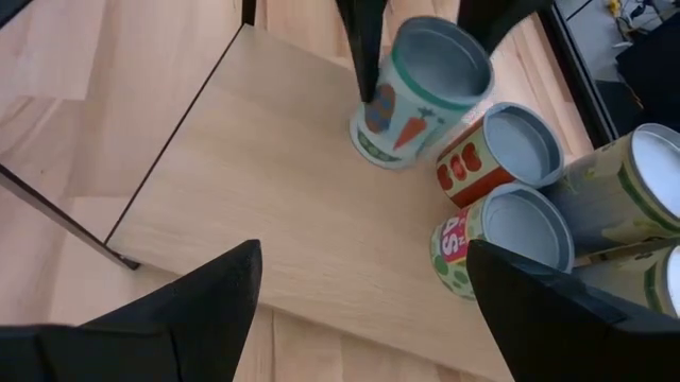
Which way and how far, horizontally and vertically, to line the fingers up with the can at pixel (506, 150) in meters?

0.102 m right / 0.002 m up.

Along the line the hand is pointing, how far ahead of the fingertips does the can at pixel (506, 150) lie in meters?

0.130 m.

